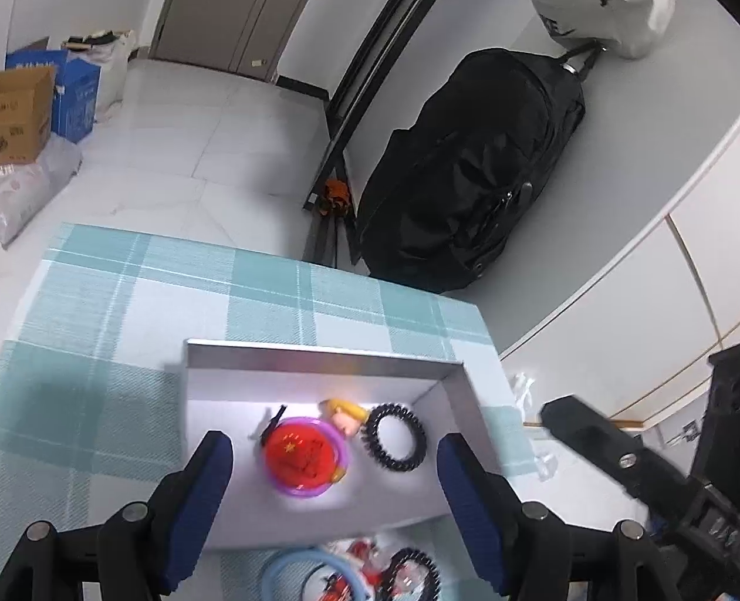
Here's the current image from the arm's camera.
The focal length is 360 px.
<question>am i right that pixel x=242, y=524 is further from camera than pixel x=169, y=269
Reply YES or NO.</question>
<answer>NO.</answer>
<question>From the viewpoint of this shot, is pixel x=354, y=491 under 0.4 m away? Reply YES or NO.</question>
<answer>YES.</answer>
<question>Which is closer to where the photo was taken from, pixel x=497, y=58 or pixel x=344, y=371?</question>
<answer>Comparing pixel x=497, y=58 with pixel x=344, y=371, the nearer to the camera is pixel x=344, y=371.</answer>
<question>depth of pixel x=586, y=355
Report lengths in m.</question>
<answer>The image puts pixel x=586, y=355 at a depth of 0.567 m.</answer>
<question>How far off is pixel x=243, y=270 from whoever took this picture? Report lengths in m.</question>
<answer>The camera sees pixel x=243, y=270 at a depth of 0.285 m.</answer>
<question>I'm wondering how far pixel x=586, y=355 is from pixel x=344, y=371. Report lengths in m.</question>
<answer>Going straight from pixel x=344, y=371 to pixel x=586, y=355 covers 0.545 m.</answer>
